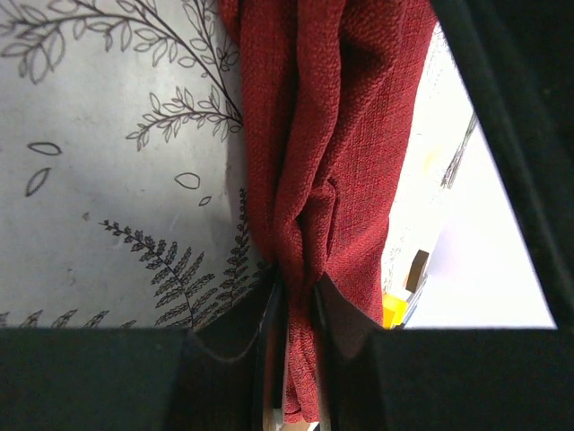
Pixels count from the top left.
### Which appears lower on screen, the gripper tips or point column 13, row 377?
In the image, point column 13, row 377 appears lower than the gripper tips.

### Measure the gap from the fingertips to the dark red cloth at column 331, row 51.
The dark red cloth at column 331, row 51 sits 84 mm from the gripper's fingertips.

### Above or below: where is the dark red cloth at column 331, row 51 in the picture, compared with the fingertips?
In the picture, the dark red cloth at column 331, row 51 is above the fingertips.

